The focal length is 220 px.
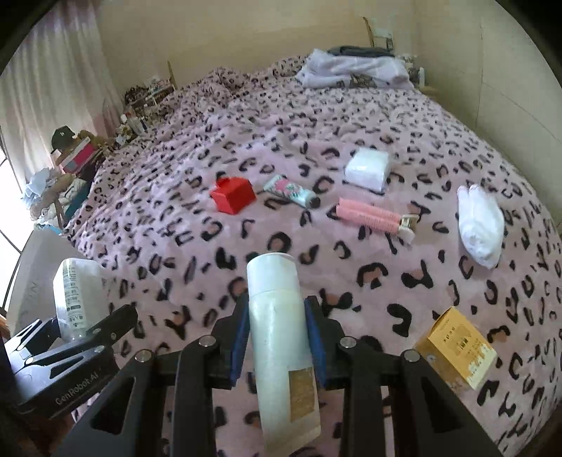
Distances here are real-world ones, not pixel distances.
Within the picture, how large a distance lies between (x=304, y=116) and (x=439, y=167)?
374mm

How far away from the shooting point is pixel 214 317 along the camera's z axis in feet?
0.808

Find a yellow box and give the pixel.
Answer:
(457,346)

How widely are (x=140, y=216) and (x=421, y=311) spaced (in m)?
0.528

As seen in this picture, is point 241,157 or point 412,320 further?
point 241,157

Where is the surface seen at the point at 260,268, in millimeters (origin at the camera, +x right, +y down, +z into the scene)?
(-9, 13, 111)

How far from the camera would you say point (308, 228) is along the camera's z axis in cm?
28.0

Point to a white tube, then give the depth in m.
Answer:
(281,334), 0.095 m

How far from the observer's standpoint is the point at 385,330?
0.630ft

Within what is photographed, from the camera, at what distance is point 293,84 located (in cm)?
78.7

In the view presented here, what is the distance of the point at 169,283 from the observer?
0.940 feet

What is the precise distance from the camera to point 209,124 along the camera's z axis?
1.980 feet

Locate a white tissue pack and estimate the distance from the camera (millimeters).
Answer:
(367, 169), 274 millimeters

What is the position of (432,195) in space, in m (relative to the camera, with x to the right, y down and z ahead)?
(0.237, -0.072, 0.261)

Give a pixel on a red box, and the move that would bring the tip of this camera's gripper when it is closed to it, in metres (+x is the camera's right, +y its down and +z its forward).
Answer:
(234,195), offset (-0.065, -0.107, 0.185)

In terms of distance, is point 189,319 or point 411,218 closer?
point 411,218

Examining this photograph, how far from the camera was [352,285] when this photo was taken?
9.05 inches

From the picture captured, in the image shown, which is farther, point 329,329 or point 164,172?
point 164,172

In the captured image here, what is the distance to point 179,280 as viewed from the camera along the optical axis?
284 mm

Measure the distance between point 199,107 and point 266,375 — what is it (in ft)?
3.401

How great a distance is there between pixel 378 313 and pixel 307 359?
0.147 m

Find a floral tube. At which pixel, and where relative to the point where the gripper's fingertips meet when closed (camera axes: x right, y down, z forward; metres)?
(292, 192), offset (0.022, -0.112, 0.188)

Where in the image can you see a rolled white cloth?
[479,225]
